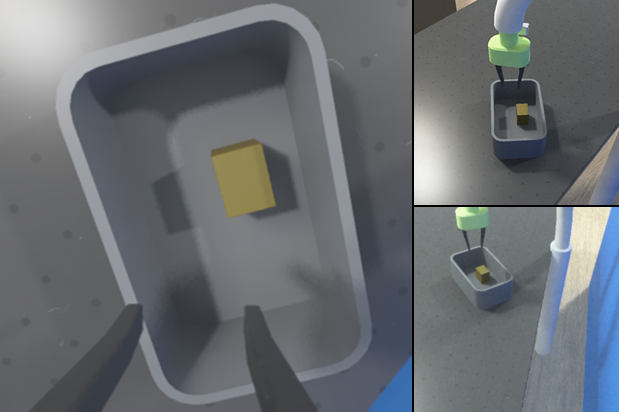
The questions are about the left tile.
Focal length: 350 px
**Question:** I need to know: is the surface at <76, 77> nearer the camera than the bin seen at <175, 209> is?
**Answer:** yes

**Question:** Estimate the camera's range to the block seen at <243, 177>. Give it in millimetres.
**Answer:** 232 mm

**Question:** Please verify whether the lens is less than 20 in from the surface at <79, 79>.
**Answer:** yes

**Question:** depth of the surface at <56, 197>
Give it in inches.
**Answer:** 11.4 in

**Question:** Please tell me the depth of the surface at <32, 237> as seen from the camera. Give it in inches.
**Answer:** 11.8 in

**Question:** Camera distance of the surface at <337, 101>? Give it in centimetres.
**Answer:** 26.7 cm

